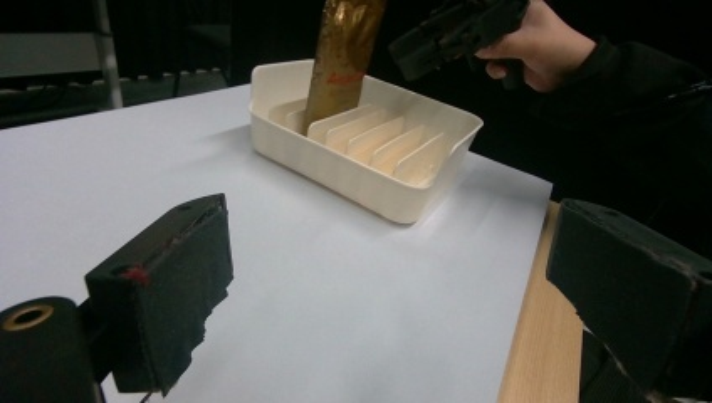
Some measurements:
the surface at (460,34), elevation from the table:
17.0 cm
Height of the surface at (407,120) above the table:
6.1 cm
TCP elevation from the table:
14.0 cm
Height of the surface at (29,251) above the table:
0.0 cm
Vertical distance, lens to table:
20.5 cm
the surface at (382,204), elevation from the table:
2.0 cm
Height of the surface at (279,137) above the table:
3.9 cm
